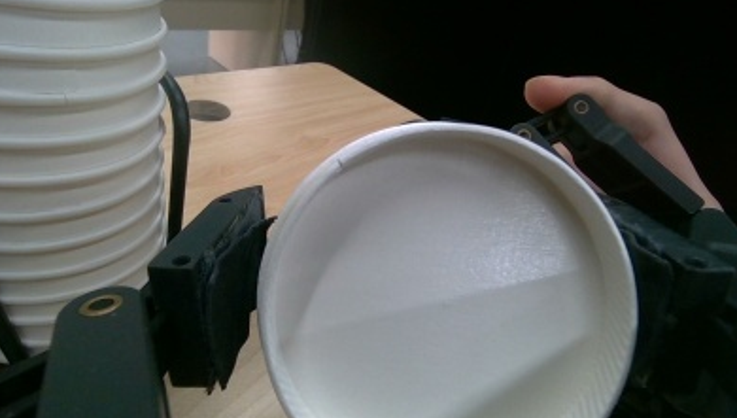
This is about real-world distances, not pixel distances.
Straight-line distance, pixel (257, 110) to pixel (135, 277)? roughly 30.6 cm
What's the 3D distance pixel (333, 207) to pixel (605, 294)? roughly 5.7 cm
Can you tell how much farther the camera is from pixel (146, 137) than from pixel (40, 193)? roughly 2.3 cm
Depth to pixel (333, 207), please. roughly 8.0 cm
